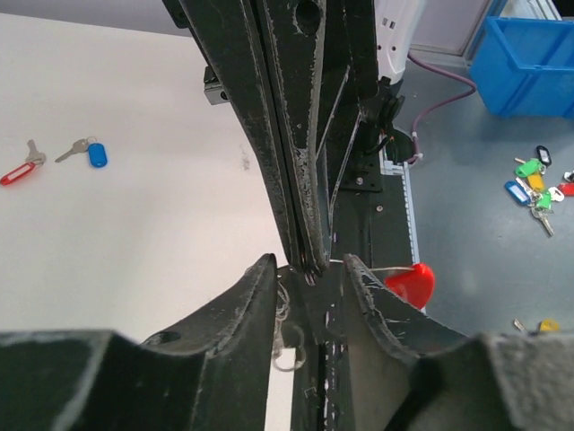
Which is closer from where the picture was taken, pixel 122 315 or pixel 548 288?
pixel 122 315

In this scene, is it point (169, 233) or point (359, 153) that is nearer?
point (169, 233)

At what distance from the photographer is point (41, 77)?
680mm

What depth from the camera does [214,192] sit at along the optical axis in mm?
570

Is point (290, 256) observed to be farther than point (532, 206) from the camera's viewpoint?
No

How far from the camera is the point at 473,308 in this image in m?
0.488

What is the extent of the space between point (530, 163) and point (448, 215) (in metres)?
0.200

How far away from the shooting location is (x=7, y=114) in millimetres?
630

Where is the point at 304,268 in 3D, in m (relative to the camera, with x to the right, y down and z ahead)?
(0.006, 0.018, 0.135)

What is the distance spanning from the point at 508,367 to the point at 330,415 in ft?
1.431

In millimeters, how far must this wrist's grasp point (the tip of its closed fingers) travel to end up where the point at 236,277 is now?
362

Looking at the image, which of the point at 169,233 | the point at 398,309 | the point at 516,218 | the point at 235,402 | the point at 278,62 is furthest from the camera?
the point at 516,218

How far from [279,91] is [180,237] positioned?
43.8 centimetres

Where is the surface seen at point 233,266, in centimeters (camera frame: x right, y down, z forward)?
(-6.8, 6.6, 50.8)

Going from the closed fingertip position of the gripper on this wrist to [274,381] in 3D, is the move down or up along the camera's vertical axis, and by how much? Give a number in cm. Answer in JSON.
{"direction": "down", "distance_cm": 16.8}

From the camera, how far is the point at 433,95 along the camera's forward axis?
0.722 metres

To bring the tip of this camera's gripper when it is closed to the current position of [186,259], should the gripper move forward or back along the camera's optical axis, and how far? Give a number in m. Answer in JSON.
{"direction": "forward", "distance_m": 0.361}

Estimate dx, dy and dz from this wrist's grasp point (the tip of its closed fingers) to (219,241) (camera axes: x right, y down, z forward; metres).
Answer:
(-0.099, 0.016, 0.378)

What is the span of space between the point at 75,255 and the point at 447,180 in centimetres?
54.6

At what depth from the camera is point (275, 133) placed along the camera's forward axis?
0.399 ft

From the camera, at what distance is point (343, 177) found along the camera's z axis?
1.917ft

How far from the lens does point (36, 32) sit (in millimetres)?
745

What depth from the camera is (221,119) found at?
2.138 ft

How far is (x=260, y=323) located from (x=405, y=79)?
74.9 cm

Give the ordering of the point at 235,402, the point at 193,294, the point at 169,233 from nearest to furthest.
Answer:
1. the point at 235,402
2. the point at 193,294
3. the point at 169,233

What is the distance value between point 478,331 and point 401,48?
367mm

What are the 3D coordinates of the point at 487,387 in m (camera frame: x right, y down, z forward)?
(0.017, 0.015, 0.031)
